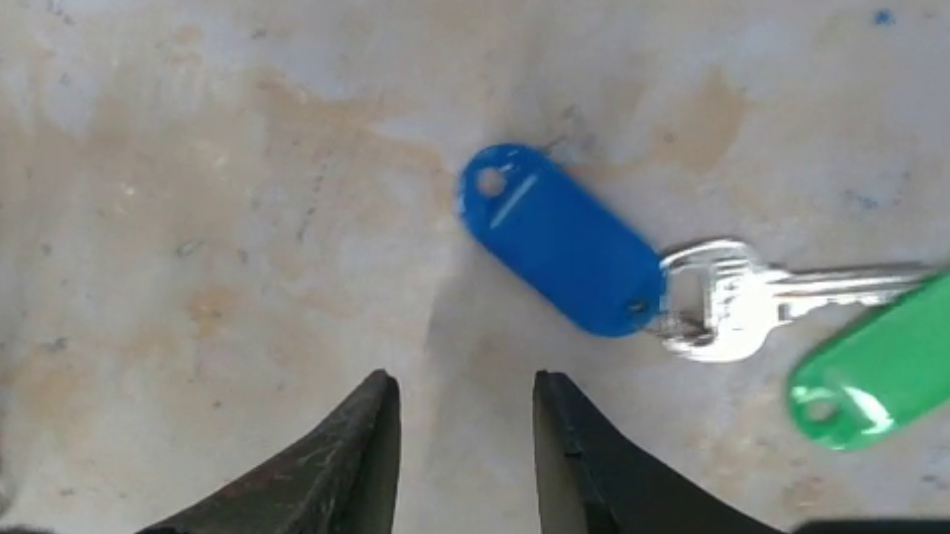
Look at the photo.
The side of the gripper that the bare metal key at pixel (753,299) is on is the right.
From the fingertips, the distance to the blue key at pixel (523,208) comes to 3.8 cm.
For alignment with the green key at pixel (940,339), the direction of travel is right.
From the viewpoint of this photo, the green key at pixel (940,339) is 15.2 cm away.
